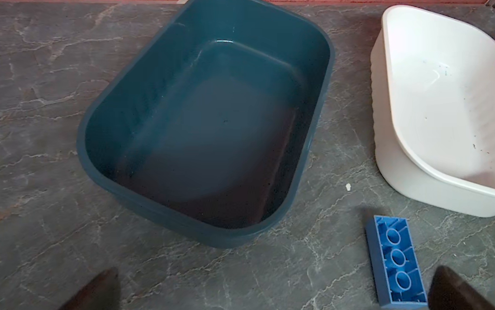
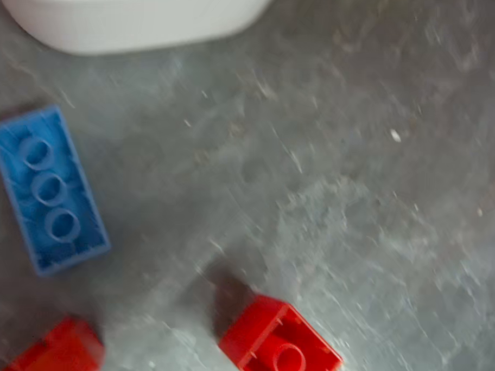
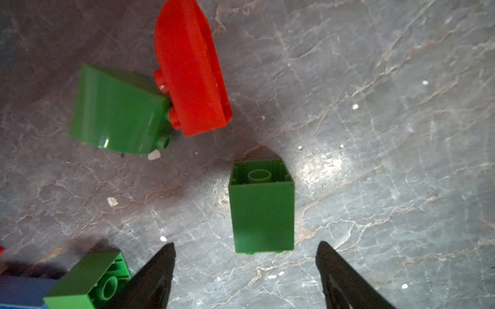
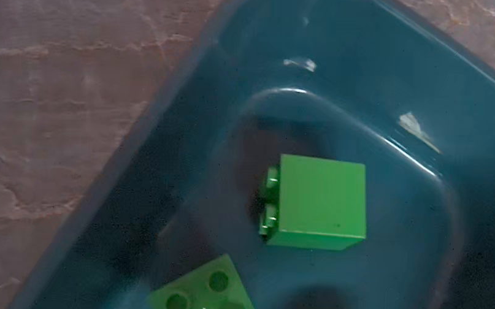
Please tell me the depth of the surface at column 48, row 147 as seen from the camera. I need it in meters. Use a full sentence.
The camera sees the surface at column 48, row 147 at a depth of 0.200 m.
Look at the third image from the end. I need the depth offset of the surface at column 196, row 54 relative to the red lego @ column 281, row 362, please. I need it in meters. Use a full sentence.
Taking the red lego @ column 281, row 362 as the reference, the surface at column 196, row 54 is farther away by 0.050 m.
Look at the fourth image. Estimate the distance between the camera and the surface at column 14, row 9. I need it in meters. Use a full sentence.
The z-distance from the camera to the surface at column 14, row 9 is 0.220 m.
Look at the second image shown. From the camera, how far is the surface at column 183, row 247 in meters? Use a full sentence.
In camera coordinates, the surface at column 183, row 247 has a depth of 0.182 m.
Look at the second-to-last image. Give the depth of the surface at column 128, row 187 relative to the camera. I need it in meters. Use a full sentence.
The surface at column 128, row 187 lies at roughly 0.119 m from the camera.
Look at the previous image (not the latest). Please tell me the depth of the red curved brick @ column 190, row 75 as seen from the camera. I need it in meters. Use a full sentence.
The estimated depth of the red curved brick @ column 190, row 75 from the camera is 0.066 m.
